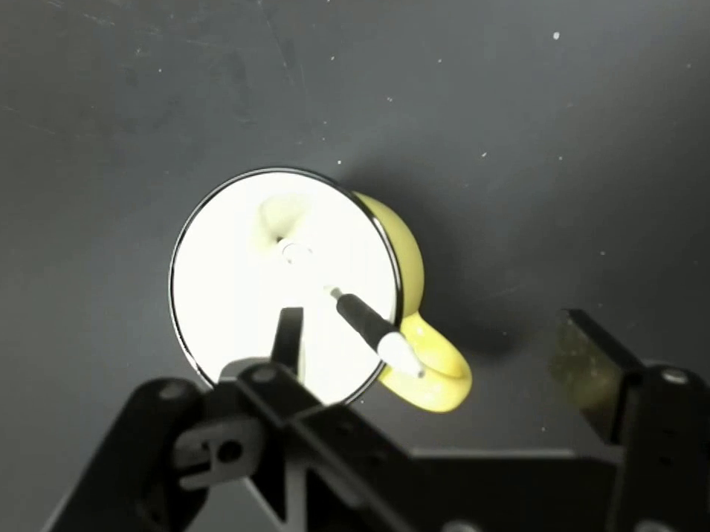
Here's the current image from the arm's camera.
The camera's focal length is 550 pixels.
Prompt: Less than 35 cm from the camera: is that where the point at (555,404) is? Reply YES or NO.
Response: YES

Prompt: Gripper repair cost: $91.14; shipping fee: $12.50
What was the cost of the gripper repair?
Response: $91.14

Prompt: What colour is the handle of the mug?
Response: The handle of the mug is yellow.

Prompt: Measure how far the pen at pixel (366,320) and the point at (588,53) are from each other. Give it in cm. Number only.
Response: 16.2

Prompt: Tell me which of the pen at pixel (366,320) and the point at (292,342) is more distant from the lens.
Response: pen at pixel (366,320)

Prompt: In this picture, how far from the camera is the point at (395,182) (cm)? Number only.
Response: 27.6

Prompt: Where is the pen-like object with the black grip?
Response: In the cup

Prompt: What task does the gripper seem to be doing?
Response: Handling a pen at a mug

